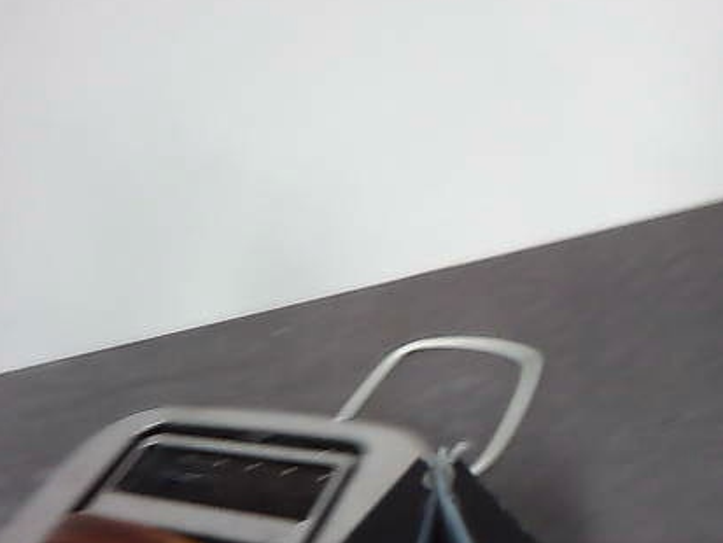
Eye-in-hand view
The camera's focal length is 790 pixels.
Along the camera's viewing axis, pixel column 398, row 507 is 10.7 cm out.
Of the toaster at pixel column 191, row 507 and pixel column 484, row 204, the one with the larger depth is pixel column 484, row 204.
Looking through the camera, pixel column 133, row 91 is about 79.4 cm away.
